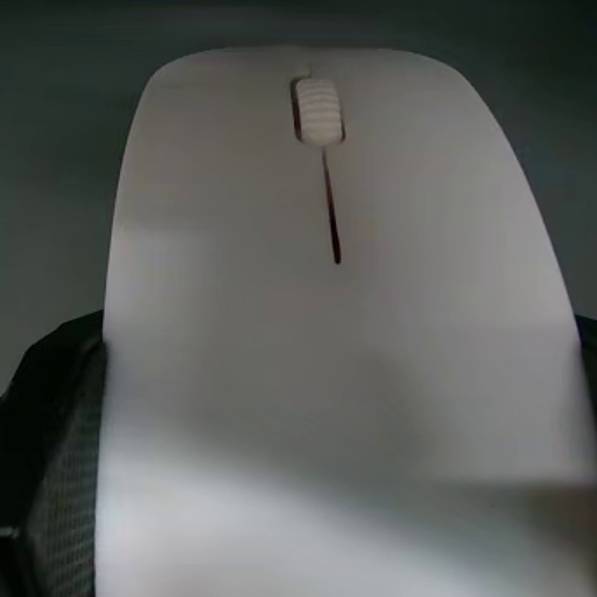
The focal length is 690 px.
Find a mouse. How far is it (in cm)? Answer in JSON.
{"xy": [348, 482], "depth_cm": 7.1}
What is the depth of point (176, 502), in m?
0.071
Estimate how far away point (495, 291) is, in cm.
8.5
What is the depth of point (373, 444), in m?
0.073
